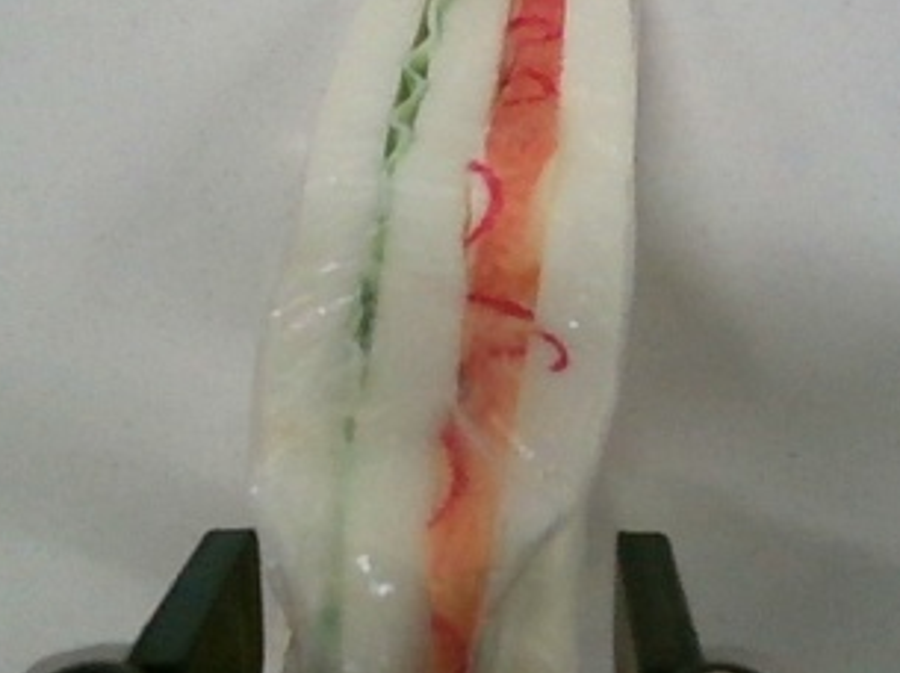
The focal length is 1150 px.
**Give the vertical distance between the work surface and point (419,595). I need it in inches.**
Around 3.5 inches

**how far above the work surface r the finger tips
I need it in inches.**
Around 2.6 inches

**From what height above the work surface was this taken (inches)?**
Around 8.6 inches

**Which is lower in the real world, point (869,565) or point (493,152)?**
Point (869,565)

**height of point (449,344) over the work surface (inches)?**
Around 2.6 inches

